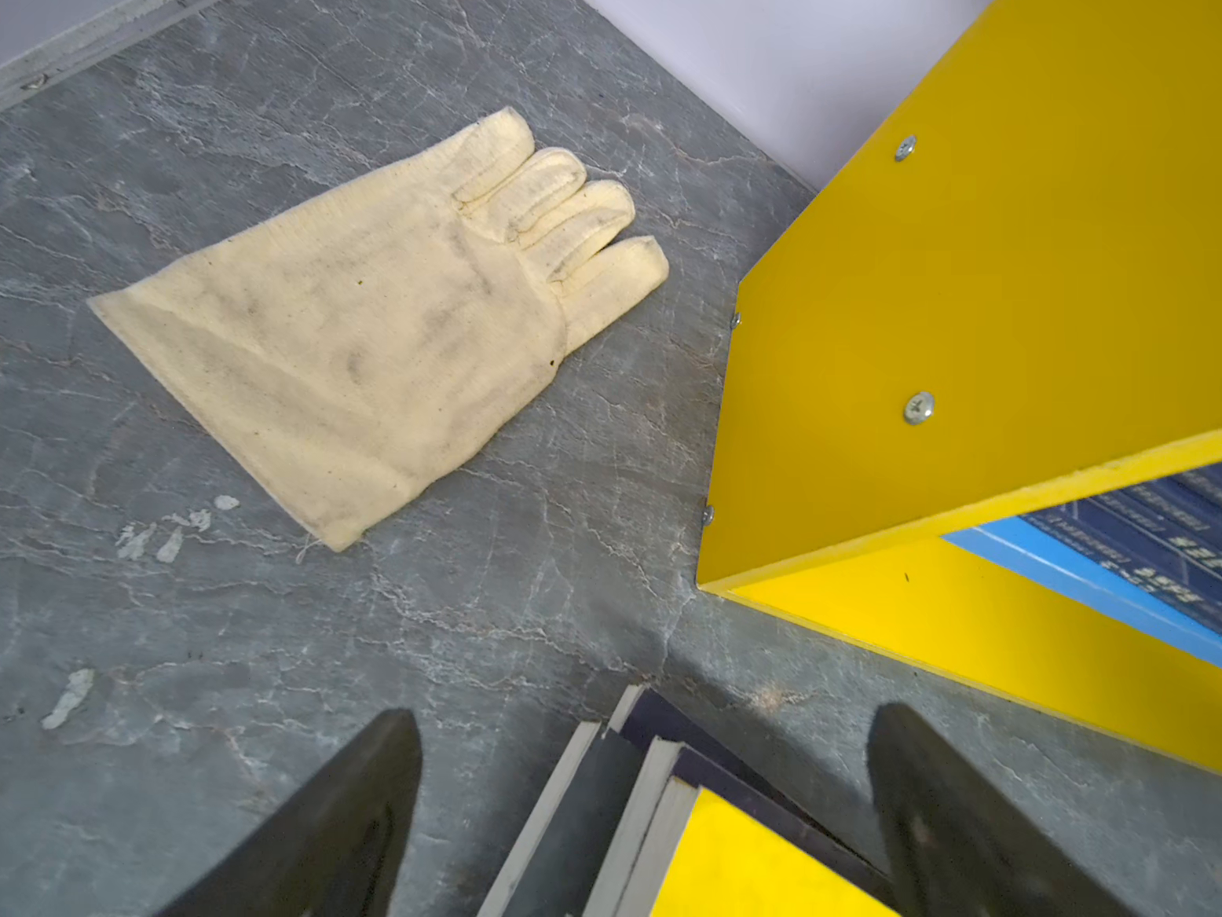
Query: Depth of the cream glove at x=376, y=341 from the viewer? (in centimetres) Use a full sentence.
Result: Along the camera's viewing axis, the cream glove at x=376, y=341 is 24.3 cm out.
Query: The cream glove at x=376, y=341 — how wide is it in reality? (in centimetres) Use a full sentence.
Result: The real-world width of the cream glove at x=376, y=341 is close to 13.9 cm.
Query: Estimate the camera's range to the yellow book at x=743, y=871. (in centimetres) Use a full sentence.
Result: From where the picture was taken, the yellow book at x=743, y=871 is about 16.5 cm away.
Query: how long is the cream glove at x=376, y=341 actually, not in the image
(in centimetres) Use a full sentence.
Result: The length of the cream glove at x=376, y=341 is about 23.1 cm.
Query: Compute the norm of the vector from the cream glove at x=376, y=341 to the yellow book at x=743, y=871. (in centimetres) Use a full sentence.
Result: The direct distance between the cream glove at x=376, y=341 and the yellow book at x=743, y=871 works out to 24.0 cm.
